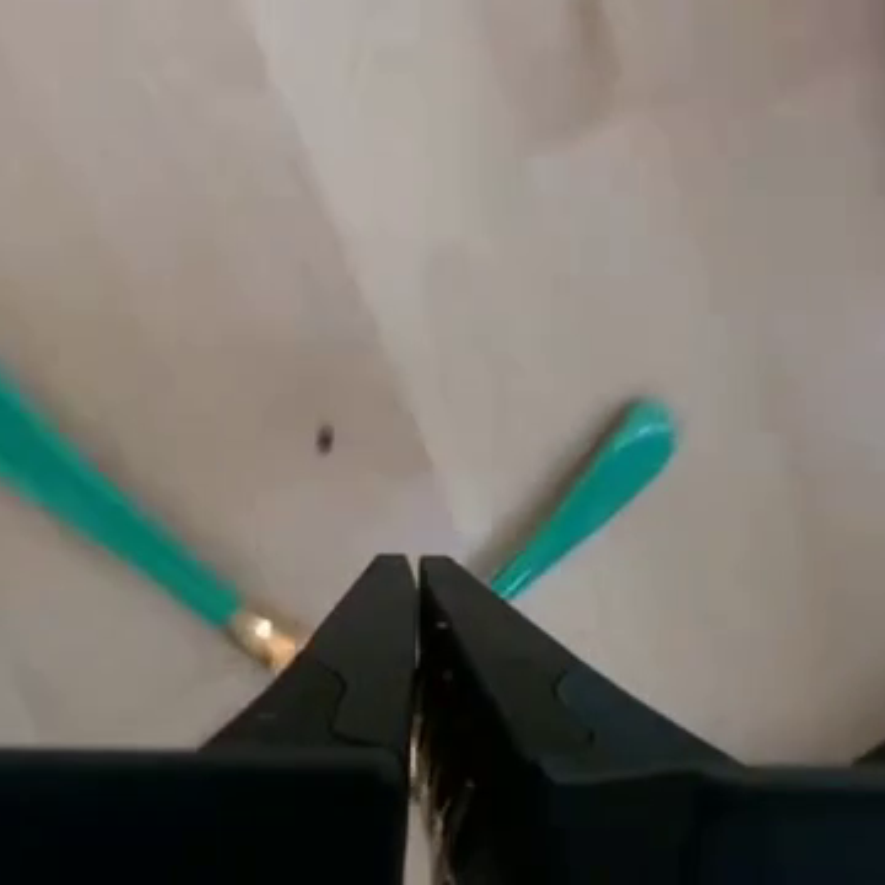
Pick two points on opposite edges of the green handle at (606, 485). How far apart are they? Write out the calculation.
Physical span ≈ 5.7 cm
Opposite edges: (525, 589), (667, 410)
Span in pixels = √((667 − 525)² + (589 − 410)²) = 228 px
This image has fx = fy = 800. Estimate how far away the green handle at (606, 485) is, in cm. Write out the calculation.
Depth = focal length × physical span / span in pixels = 800 × 5.7 / 228 = 20.0 cm
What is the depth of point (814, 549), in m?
0.221
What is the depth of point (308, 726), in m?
0.061
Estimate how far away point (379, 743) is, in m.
0.059
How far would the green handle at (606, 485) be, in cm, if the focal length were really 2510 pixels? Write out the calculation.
Depth = focal length × physical span / span in pixels = 2510 × 5.7 / 228 = 62.8 cm
